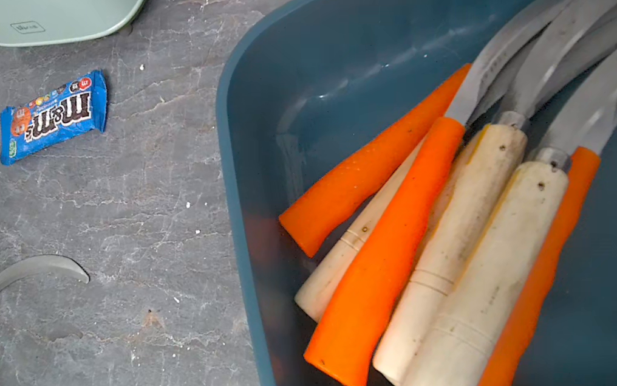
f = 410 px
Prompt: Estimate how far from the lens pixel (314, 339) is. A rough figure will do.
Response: 21 cm.

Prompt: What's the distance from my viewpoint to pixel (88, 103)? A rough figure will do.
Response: 35 cm.

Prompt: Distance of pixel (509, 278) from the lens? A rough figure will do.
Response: 19 cm.

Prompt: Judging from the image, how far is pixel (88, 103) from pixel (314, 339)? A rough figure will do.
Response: 29 cm.

